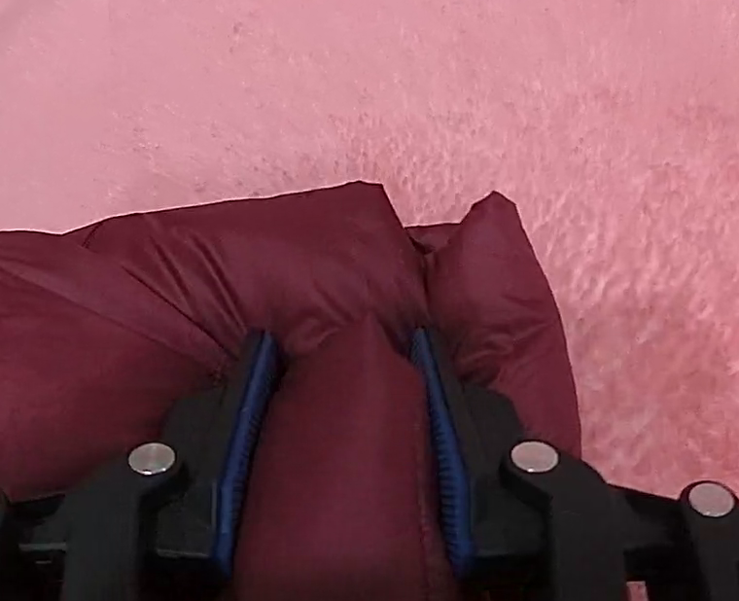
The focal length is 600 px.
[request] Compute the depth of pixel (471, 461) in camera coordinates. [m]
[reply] 0.084m
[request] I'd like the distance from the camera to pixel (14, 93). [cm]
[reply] 27.4cm
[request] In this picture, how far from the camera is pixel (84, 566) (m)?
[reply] 0.061m
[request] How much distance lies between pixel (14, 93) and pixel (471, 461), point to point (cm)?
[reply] 31.4cm
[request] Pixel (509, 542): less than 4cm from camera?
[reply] no
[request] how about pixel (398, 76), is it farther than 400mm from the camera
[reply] no
